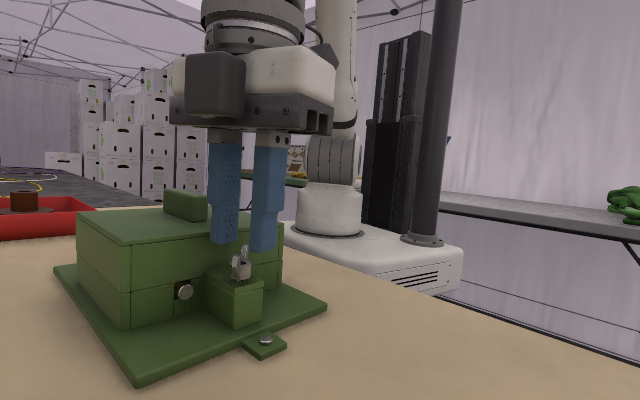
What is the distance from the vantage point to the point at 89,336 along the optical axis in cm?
23.3

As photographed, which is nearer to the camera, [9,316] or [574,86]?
[9,316]

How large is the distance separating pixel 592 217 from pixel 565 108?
84.0cm

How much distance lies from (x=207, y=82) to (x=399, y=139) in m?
0.63

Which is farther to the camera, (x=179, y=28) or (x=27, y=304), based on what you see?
(x=179, y=28)

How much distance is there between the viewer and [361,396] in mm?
194

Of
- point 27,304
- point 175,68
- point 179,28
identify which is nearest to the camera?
point 175,68

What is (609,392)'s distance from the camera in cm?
21.5

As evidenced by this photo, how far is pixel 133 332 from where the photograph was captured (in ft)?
0.75

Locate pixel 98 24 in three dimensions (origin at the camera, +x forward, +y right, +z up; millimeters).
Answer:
(4672, -3094, 2451)

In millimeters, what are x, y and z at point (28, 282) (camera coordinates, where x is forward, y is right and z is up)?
(312, -272, -77)

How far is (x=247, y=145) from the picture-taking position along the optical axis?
3.82 m

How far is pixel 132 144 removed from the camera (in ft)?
9.68

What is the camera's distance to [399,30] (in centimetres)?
248.2

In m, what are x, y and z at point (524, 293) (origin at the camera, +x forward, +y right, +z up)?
(1.985, 1.214, -0.555)

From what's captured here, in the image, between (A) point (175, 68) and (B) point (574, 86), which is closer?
(A) point (175, 68)

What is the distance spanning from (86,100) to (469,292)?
14.458 ft

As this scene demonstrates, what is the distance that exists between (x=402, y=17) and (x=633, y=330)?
92.44 inches

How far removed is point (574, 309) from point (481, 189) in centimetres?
81.5

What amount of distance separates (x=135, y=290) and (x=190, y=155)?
10.792 ft

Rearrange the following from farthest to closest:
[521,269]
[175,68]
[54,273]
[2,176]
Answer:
[521,269] → [2,176] → [54,273] → [175,68]

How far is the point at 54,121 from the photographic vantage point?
6439mm

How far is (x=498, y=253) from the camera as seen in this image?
2.07m
